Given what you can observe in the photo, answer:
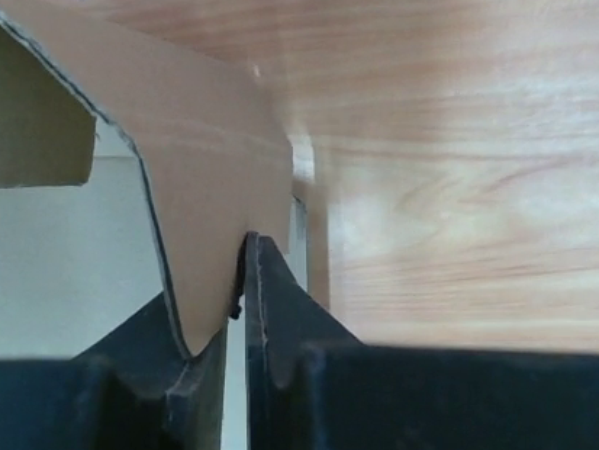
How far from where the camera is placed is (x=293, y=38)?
0.649ft

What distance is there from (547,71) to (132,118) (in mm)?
133

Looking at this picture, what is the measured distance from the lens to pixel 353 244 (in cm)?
21.4

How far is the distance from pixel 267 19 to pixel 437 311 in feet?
0.363

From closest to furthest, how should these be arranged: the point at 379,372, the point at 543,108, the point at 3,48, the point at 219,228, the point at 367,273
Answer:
1. the point at 379,372
2. the point at 3,48
3. the point at 219,228
4. the point at 543,108
5. the point at 367,273

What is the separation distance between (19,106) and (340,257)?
132 mm

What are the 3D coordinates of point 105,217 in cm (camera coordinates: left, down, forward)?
(7.5, -0.3, 23.3)

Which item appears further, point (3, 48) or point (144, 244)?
point (144, 244)

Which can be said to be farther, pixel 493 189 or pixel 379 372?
pixel 493 189

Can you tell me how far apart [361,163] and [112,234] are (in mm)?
100

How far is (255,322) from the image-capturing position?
0.093m

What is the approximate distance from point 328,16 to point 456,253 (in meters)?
0.086

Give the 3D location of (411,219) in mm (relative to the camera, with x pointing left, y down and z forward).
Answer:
(-35, -2, 207)

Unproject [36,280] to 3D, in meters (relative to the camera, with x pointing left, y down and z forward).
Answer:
(0.109, 0.023, 0.250)

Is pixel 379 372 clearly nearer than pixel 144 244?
Yes

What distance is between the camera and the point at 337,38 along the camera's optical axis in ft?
0.640

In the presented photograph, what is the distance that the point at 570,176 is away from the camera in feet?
0.630

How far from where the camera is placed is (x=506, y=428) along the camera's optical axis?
0.110ft

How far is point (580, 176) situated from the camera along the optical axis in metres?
0.191

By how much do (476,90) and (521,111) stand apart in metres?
0.014

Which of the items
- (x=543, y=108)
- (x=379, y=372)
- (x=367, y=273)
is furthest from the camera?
(x=367, y=273)

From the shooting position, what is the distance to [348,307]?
0.221 metres

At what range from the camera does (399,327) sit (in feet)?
0.716
